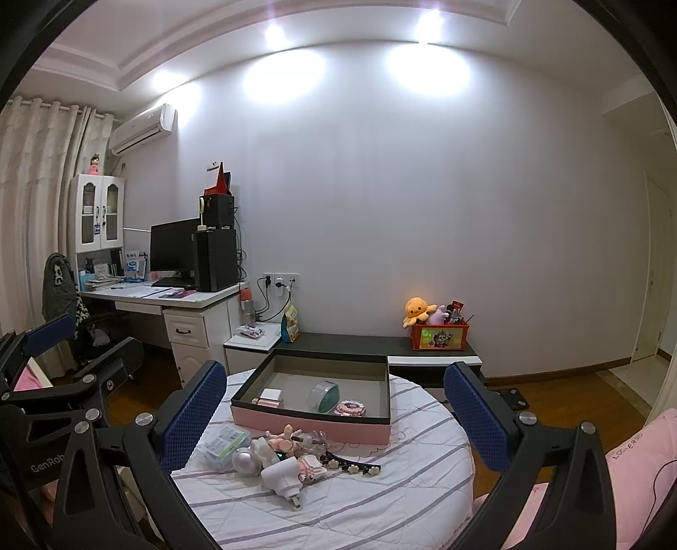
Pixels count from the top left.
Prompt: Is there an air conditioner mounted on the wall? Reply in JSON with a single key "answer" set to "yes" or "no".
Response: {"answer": "yes"}

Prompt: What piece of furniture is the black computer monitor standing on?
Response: A white desk

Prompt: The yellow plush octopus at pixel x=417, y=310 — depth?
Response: 4.6 feet

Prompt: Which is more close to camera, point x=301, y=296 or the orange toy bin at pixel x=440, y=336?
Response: The orange toy bin at pixel x=440, y=336

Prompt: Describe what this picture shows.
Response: A room with a round table holding an open pink-sided box and a pile of small items, with robot arms in the foreground, a desk with a computer at the left, and a low cabinet with plush toys against a plain wall.

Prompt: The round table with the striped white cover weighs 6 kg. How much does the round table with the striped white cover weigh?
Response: 6 kg

